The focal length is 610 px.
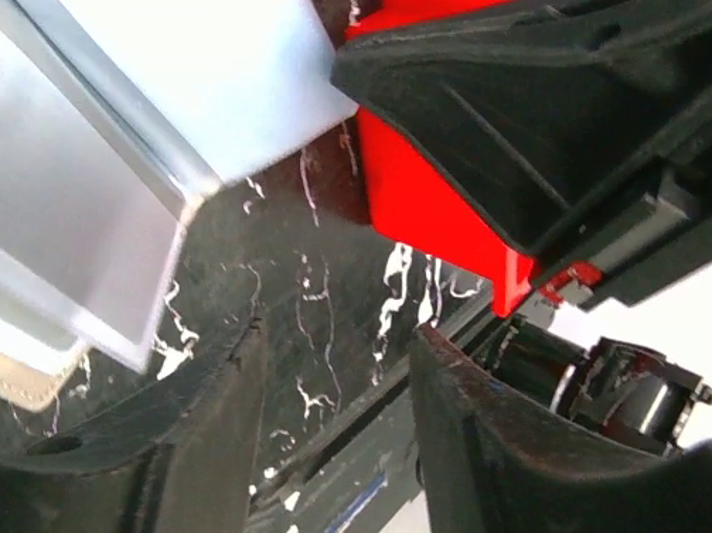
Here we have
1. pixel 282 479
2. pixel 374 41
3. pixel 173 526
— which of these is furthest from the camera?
pixel 282 479

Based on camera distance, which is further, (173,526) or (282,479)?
(282,479)

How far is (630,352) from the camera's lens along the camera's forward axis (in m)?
0.422

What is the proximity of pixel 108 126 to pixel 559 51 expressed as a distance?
4.59 inches

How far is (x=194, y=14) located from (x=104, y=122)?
38 mm

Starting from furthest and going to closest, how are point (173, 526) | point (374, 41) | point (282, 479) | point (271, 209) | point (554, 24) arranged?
1. point (282, 479)
2. point (271, 209)
3. point (374, 41)
4. point (554, 24)
5. point (173, 526)

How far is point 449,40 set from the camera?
0.513 feet

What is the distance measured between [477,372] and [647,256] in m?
0.062

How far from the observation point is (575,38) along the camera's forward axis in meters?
0.133

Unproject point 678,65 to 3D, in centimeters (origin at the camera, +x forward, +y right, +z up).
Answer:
(12.0, 6.4, 4.0)

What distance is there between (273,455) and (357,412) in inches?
2.66

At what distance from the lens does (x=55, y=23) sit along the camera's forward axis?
145 mm

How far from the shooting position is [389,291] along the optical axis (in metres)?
0.340

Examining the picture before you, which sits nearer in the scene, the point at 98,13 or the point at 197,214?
the point at 98,13

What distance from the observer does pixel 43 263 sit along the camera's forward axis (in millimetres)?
148

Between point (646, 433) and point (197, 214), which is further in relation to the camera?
point (646, 433)

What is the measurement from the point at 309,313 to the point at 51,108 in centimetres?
16.2

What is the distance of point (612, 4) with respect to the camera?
0.138 m

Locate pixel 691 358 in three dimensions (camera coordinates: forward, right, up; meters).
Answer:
(0.711, 0.388, -0.106)

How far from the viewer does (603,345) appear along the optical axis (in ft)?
1.461

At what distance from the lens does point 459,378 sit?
10.3 cm

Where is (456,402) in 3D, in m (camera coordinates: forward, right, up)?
(0.092, 0.015, -0.020)

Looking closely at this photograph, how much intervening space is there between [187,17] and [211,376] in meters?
0.101
